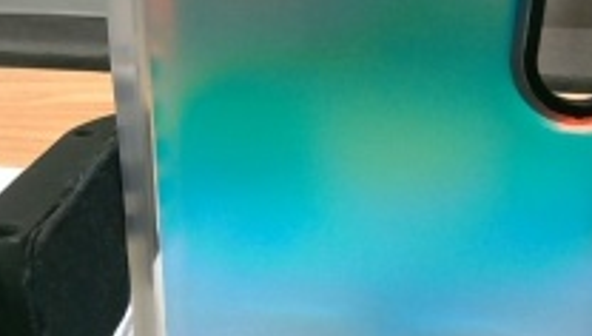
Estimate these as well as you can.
Between the iridescent phone case at 397,195 and the surface at 567,38, the distance is 1519 millimeters.
Between the surface at 69,27 and the surface at 223,81, the distance is 1525 millimeters.
Between the surface at 536,308 and the surface at 12,206, the distance is 68 millimeters.
Between the surface at 146,326 and the surface at 132,257, the distance is 10 millimeters.
Comparing how far the surface at 69,27 and the iridescent phone case at 397,195 are from the camera, the nearer is the iridescent phone case at 397,195.
